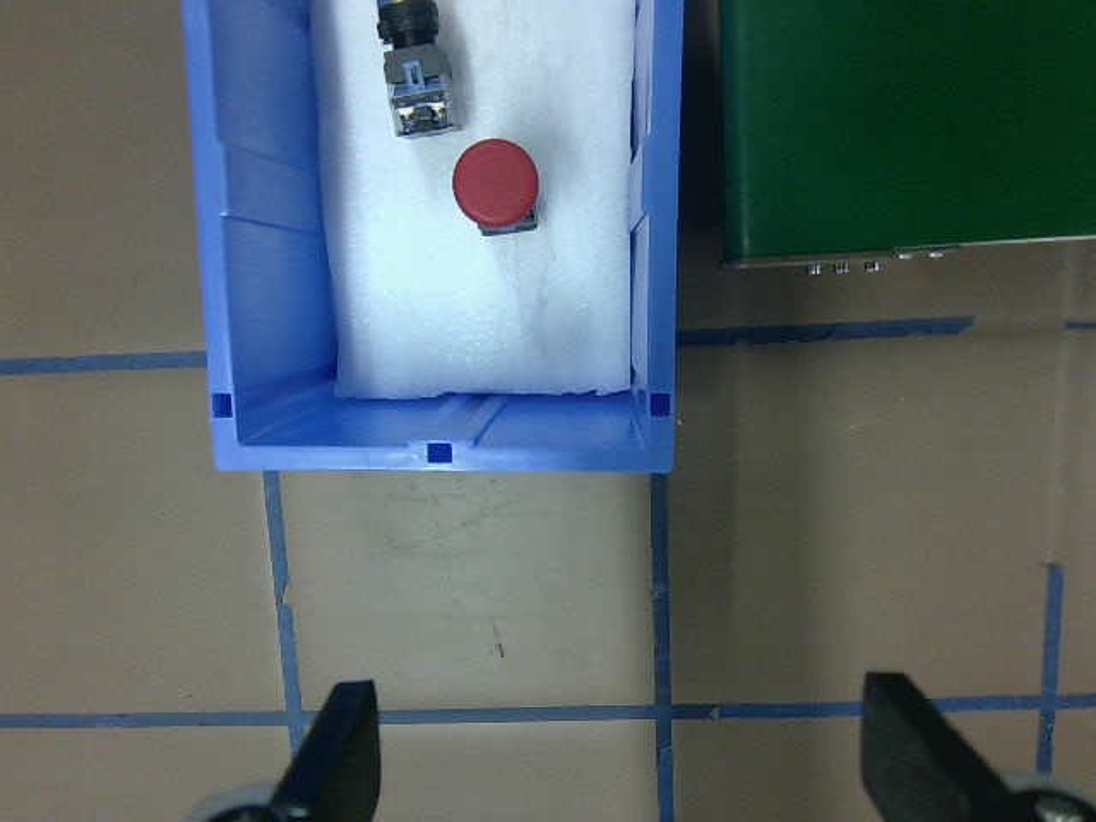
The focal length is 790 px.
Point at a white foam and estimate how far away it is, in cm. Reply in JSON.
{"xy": [447, 309], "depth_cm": 43.9}
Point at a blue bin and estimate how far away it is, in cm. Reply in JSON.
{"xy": [279, 418], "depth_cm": 38.7}
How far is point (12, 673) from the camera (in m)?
0.522
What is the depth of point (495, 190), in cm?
35.4
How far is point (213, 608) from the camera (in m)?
0.508
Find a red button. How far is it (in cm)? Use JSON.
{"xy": [497, 184], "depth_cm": 35.4}
